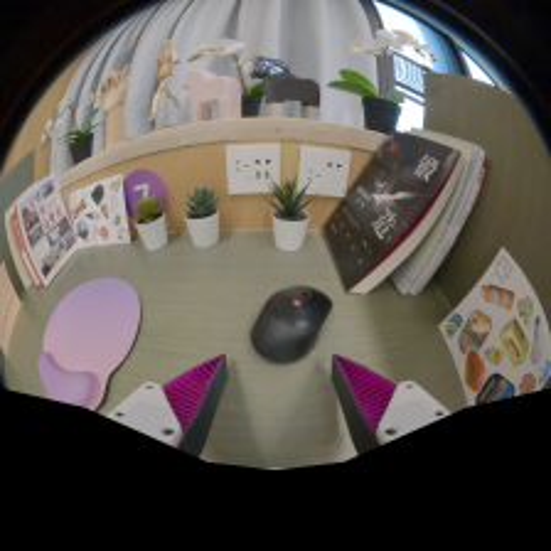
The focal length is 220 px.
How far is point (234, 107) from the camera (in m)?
0.309
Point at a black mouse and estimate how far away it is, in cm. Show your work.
Pixel: (289, 323)
Edge pixels: (264, 310), (315, 336)
Span in pixels = √((315 − 264)² + (336 − 310)²) = 57 px
Physical span ≈ 5.5 cm
Depth = focal length × physical span / span in pixels = 220 × 5.5 / 57 = 21.2 cm
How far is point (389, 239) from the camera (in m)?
0.232
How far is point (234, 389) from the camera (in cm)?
17.9
